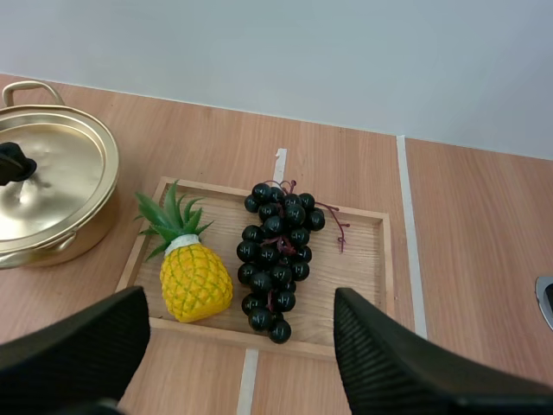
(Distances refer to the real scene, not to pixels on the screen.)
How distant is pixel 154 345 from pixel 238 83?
323 mm

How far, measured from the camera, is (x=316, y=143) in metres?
0.46

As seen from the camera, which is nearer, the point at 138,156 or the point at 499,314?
the point at 499,314

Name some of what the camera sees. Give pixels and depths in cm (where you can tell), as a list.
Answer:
- tray (363, 286)
- pineapple (192, 275): 27.6 cm

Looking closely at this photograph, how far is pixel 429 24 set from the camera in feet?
1.13

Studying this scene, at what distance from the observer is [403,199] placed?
42.0 centimetres

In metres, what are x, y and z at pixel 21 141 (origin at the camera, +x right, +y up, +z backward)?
(-0.251, 0.068, -0.323)

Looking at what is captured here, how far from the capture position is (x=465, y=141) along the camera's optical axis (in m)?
0.47

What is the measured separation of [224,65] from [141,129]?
0.14m

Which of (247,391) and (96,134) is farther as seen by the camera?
(96,134)

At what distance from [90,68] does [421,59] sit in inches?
16.47

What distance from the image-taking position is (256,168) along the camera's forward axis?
1.392ft

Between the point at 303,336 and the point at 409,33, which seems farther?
the point at 409,33

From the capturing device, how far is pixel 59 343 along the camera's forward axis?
0.07 metres

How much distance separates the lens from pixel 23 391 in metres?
0.06

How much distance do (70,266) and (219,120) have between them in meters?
0.26

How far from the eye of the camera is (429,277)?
368 mm

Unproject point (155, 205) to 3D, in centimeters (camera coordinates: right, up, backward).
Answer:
(-11.5, 0.5, -31.2)
